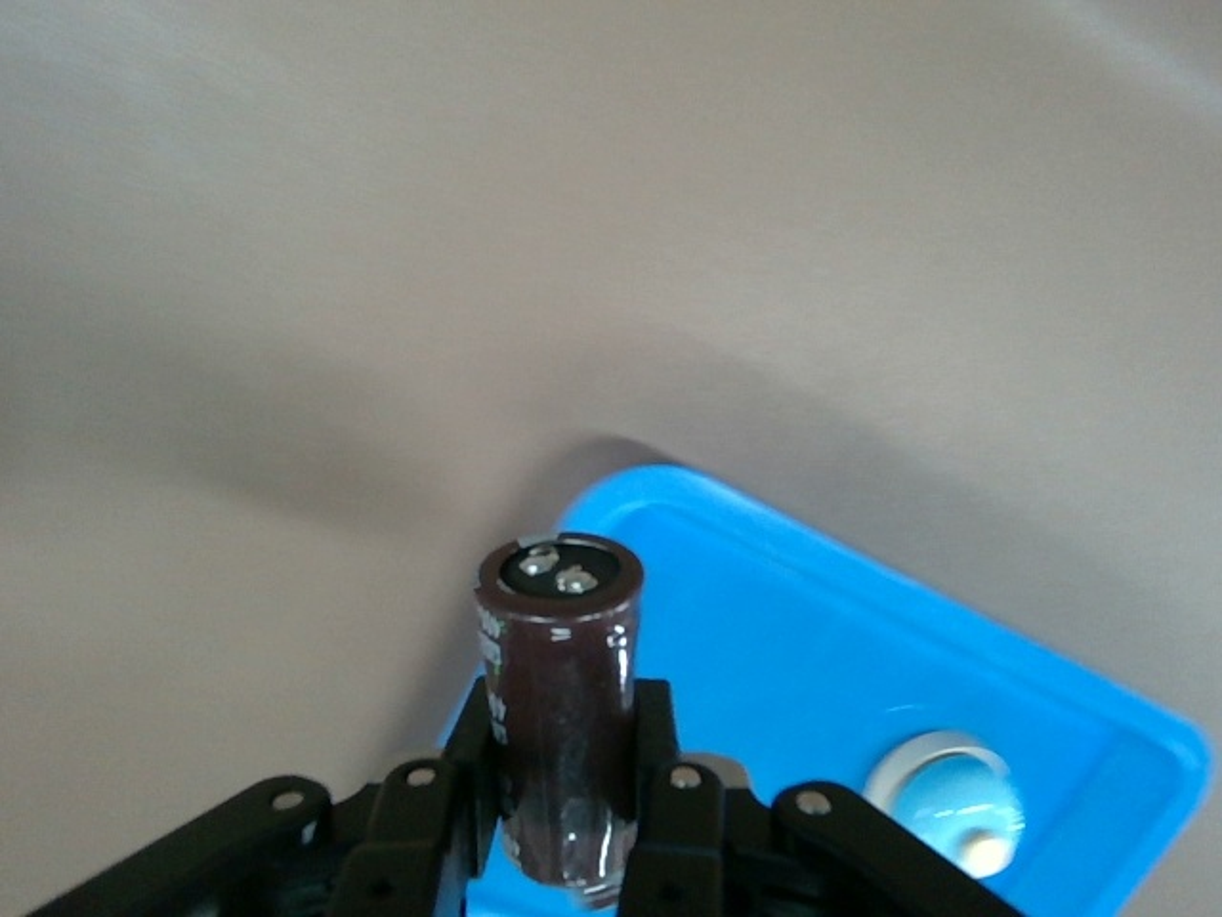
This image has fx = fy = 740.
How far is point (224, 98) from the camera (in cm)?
23.2
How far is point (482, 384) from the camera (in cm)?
26.8
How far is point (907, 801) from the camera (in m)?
0.33
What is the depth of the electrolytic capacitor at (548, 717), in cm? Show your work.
Real size ~ 2.5 cm
Edge pixels: (491, 716), (632, 720)
Size in the image = sqrt((632 - 491)**2 + (720 - 716)**2) = 141 px
Distance from the camera = focal length * real size / size in the image = 740 * 2.5 / 141 = 13.1 cm
